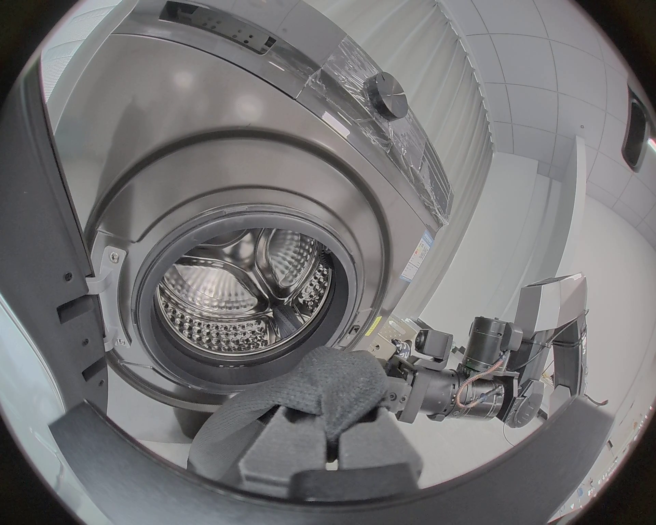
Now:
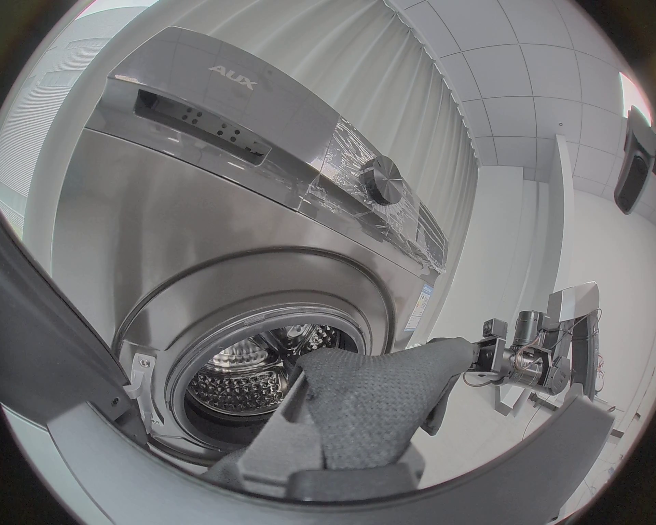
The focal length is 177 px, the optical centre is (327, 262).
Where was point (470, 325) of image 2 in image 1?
[464, 306]
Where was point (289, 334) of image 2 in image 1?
[281, 283]
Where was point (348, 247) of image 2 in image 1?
[346, 152]
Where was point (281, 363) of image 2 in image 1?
[271, 313]
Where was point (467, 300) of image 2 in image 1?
[464, 282]
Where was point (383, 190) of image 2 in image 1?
[387, 101]
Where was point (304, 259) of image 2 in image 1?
[297, 154]
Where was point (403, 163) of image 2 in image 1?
hidden
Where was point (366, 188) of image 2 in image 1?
[369, 96]
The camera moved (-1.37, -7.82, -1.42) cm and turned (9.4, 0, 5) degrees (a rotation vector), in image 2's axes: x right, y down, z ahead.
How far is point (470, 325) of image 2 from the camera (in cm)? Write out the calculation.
Match in image 1: (464, 306)
Lens distortion: too large to triangulate
Estimated depth: about 171.9 cm
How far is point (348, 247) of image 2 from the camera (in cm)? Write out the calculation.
Match in image 1: (346, 152)
Lens distortion: too large to triangulate
Estimated depth: about 22.1 cm
